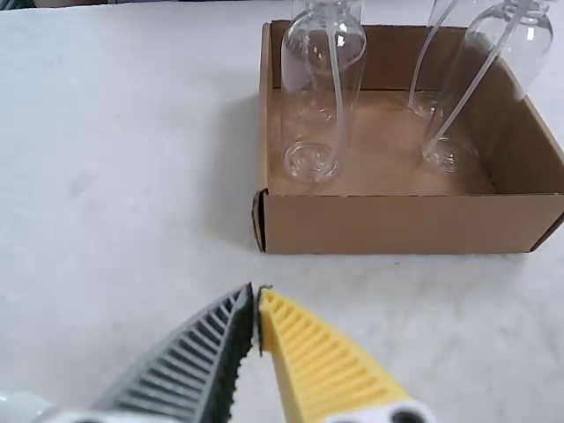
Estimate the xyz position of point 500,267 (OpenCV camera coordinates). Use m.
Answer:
(0.127, 0.033, 0.234)

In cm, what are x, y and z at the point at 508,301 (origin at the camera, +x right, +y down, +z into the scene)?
(12.5, 5.0, 22.1)

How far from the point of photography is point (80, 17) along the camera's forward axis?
1.347 feet

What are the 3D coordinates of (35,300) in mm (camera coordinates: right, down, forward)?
(-135, 48, 218)

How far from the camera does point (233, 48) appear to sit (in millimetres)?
372

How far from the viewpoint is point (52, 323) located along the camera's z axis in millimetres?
209

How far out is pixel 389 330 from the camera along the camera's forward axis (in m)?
0.209

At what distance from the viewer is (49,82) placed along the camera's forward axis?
342mm

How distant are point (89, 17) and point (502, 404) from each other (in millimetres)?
476

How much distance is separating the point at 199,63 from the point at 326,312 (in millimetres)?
257

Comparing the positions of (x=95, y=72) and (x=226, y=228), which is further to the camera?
(x=95, y=72)

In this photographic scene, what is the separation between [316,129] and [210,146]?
8.0cm

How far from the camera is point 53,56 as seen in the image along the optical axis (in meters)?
0.366

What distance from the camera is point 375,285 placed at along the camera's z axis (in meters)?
0.225

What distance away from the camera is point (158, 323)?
0.684 feet

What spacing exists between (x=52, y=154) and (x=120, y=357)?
0.168 meters

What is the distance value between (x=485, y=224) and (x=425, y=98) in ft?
0.437

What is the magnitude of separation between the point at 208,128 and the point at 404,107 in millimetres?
158

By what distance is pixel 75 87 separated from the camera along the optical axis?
13.25 inches

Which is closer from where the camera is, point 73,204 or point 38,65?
point 73,204
